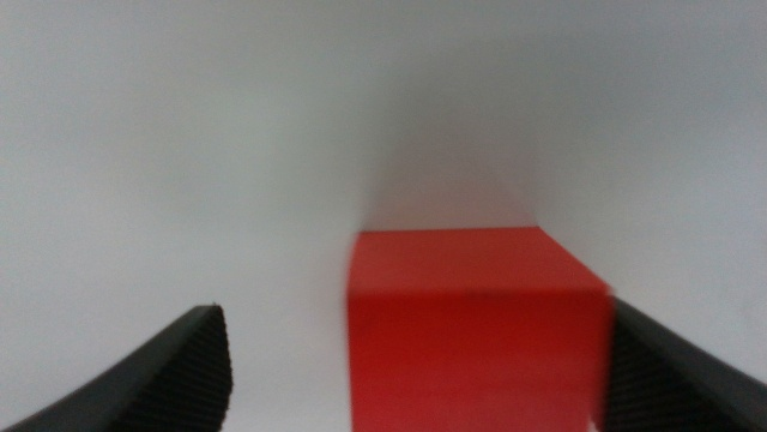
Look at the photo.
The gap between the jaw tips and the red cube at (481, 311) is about 0.9 in.
